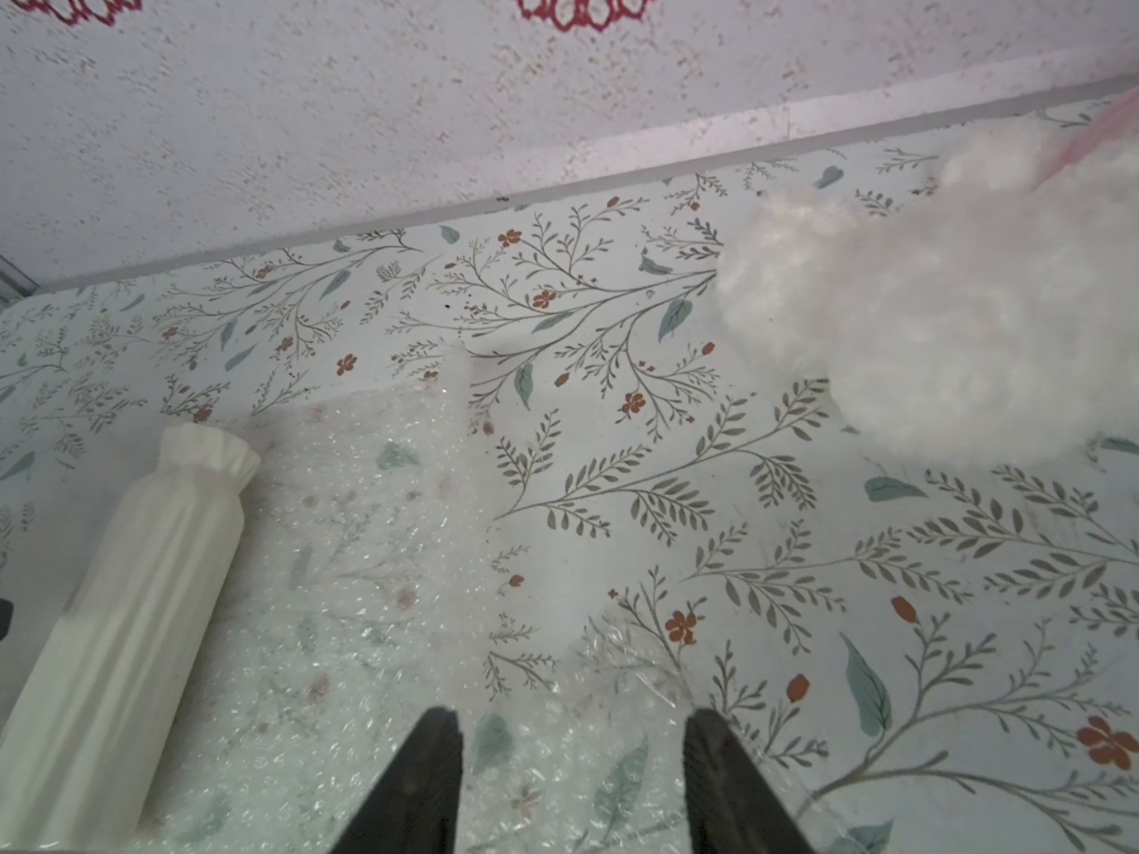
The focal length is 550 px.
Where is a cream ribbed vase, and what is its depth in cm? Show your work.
Pixel: (67, 776)
Edges: (58, 622), (183, 684)
Size in the image = √((183 − 58)² + (684 − 622)²) = 140 px
Actual size ≈ 6.5 cm
Depth = focal length × actual size / size in the image = 550 × 6.5 / 140 = 25.5 cm
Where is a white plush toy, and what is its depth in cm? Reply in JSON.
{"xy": [1125, 280], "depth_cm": 12.9}
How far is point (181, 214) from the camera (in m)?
0.555
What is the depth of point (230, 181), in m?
0.519
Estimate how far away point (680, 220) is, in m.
0.372
